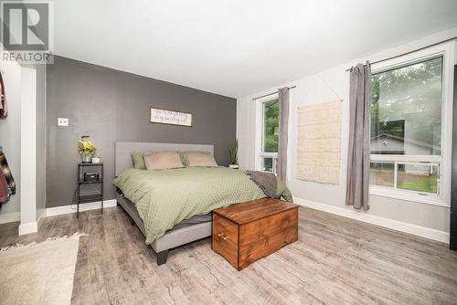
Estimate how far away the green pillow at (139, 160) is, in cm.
324.9
